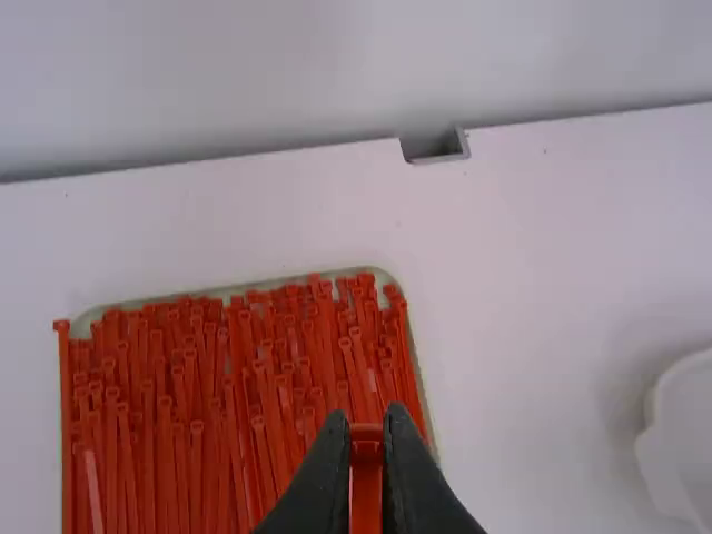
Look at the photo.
The spot at (21,125) has a depth from the camera of 328 mm.
The additional distance from the camera to the spot at (564,100), beyond the spot at (77,75), is 149 mm.
Measured from the camera, the spot at (531,97) is 431 mm away.
From where the picture was taken, the spot at (662,477) is about 309 mm away.
The spot at (361,441) is at a depth of 81 mm.
